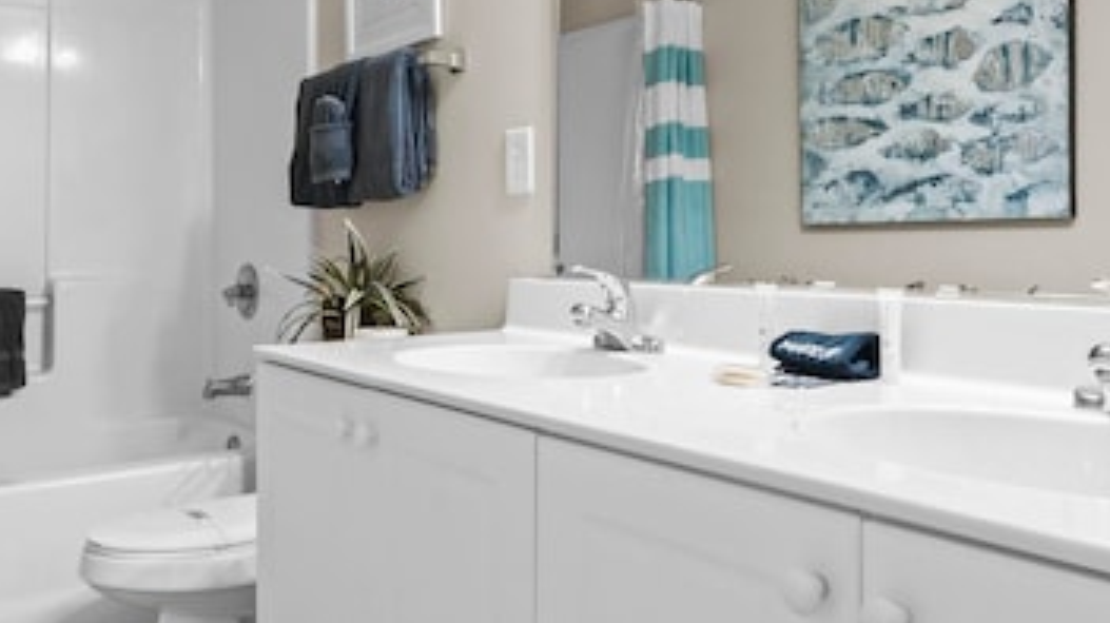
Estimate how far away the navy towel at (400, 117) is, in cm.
216.8
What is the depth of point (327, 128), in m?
2.332
